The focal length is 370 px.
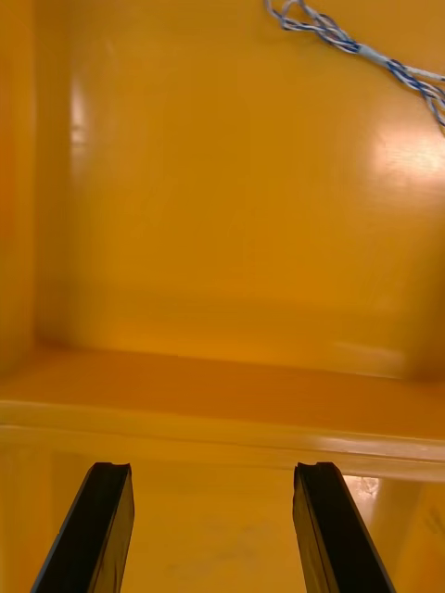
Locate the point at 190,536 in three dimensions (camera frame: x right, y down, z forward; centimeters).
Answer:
(-2.0, 20.2, 30.5)

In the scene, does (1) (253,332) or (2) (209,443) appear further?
(1) (253,332)

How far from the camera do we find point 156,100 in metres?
0.217

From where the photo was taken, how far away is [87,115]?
0.218 metres

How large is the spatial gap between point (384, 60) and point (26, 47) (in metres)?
0.205

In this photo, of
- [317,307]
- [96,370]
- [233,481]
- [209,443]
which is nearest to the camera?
[209,443]

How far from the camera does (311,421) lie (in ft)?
0.696

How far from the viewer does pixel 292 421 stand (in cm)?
21.1

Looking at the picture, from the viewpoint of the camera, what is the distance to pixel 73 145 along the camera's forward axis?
222mm

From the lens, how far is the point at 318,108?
0.724 ft

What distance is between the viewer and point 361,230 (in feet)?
0.793

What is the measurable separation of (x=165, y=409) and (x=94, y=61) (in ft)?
0.673

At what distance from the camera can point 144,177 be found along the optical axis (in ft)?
0.750

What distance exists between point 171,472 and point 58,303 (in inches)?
6.17

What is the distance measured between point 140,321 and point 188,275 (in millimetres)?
47

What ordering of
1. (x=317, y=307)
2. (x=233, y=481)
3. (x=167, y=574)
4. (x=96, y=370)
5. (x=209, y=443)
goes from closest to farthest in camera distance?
(x=209, y=443)
(x=96, y=370)
(x=317, y=307)
(x=233, y=481)
(x=167, y=574)

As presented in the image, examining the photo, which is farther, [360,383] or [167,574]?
[167,574]

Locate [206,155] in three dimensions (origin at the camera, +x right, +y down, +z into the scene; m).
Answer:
(-0.005, -0.087, 0.226)

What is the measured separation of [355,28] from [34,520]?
387 mm

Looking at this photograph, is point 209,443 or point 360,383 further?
point 360,383

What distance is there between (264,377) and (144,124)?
18.0cm

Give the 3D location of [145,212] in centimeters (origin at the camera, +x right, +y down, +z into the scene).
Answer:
(-4.5, -5.4, 23.5)

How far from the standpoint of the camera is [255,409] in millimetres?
216
